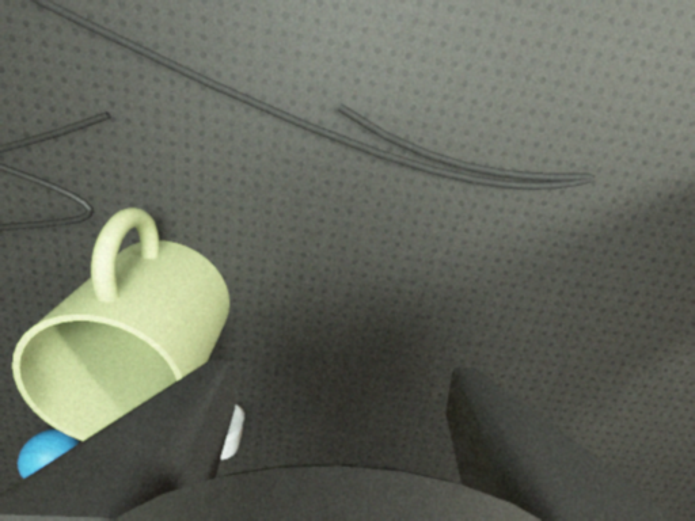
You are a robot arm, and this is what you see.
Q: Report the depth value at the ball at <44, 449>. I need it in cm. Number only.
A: 32.2
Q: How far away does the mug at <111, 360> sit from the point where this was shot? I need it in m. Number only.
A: 0.280
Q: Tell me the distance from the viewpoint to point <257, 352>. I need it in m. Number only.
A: 0.318
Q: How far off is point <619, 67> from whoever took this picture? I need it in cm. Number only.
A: 23.6
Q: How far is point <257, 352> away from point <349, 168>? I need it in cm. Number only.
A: 15.1
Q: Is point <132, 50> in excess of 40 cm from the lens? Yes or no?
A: No.
